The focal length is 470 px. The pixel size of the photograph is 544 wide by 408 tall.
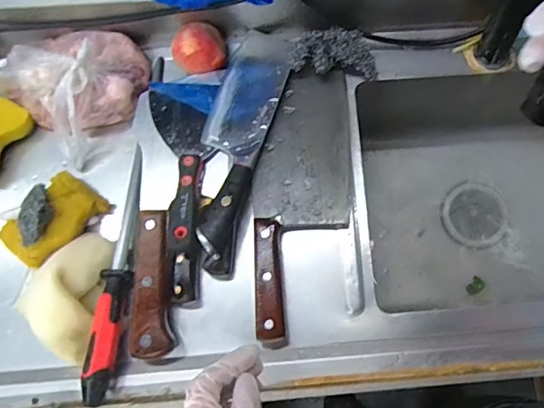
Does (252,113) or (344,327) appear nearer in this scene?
(344,327)

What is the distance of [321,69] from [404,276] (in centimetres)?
35.9

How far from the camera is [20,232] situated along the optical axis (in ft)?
1.890

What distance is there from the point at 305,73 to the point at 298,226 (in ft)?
0.690

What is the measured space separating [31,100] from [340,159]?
1.275ft

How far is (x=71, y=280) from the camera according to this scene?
56.1 cm

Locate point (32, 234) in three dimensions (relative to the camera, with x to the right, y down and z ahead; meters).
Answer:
(-0.255, 0.031, 0.556)

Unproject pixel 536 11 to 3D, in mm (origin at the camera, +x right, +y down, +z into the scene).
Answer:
(173, -126, 275)

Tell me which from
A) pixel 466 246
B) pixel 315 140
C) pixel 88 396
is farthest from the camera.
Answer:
pixel 466 246

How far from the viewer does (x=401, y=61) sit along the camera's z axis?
625 millimetres

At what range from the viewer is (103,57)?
0.613 m

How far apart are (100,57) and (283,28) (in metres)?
0.238

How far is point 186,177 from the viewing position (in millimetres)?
564

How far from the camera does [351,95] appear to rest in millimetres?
614

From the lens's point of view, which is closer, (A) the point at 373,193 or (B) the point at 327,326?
(B) the point at 327,326

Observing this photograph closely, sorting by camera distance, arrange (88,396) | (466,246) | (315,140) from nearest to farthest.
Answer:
(88,396), (315,140), (466,246)

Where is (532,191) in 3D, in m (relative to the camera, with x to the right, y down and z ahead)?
(0.451, -0.022, 0.743)

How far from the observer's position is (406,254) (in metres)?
0.746

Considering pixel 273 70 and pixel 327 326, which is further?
pixel 273 70

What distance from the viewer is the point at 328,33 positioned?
1.977 feet

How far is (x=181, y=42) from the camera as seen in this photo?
601 millimetres

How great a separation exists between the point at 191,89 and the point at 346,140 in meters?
0.209
